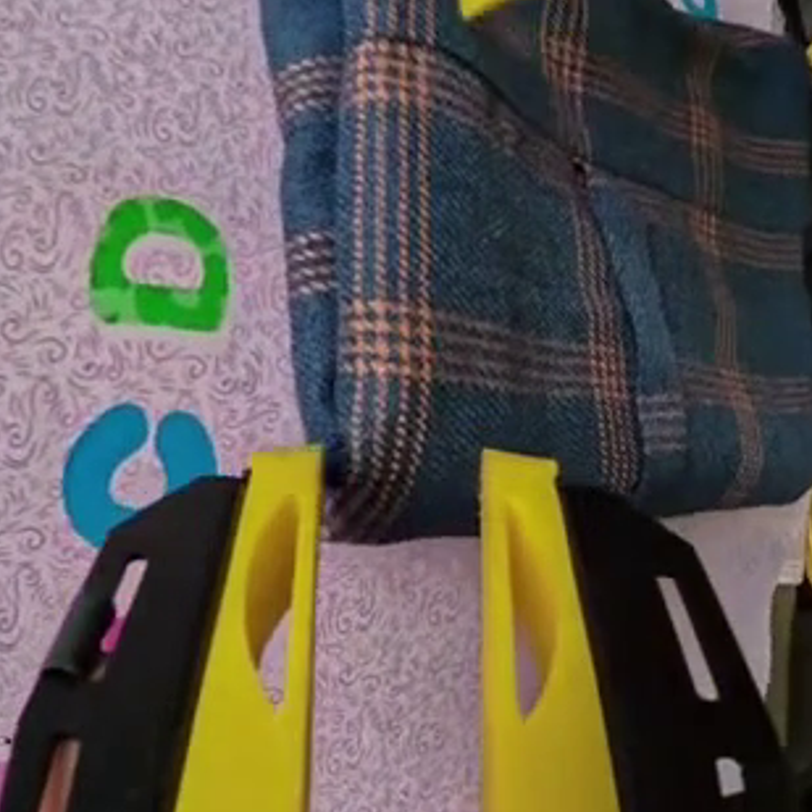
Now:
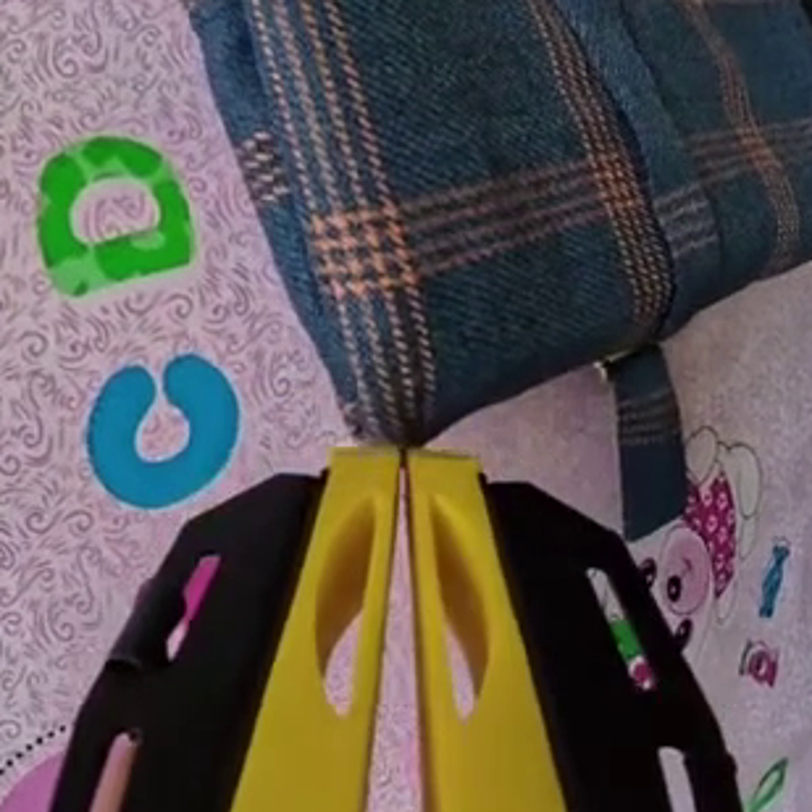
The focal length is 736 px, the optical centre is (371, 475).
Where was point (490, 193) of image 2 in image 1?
[505, 337]
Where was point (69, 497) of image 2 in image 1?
[30, 511]
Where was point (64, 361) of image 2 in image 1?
[74, 377]
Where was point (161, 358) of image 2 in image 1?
[161, 407]
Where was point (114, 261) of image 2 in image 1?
[149, 305]
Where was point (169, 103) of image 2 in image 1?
[238, 194]
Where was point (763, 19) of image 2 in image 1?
[766, 282]
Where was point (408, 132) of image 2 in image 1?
[456, 257]
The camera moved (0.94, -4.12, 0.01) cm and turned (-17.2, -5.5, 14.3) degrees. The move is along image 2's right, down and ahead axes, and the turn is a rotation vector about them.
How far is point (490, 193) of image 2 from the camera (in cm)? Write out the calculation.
Same point in image 1: (505, 337)
Lens distortion: too large to triangulate
Depth by eye ~ 22.2 cm
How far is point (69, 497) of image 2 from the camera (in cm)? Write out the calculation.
Same point in image 1: (30, 511)
Lens distortion: too large to triangulate
Depth by eye ~ 24.1 cm
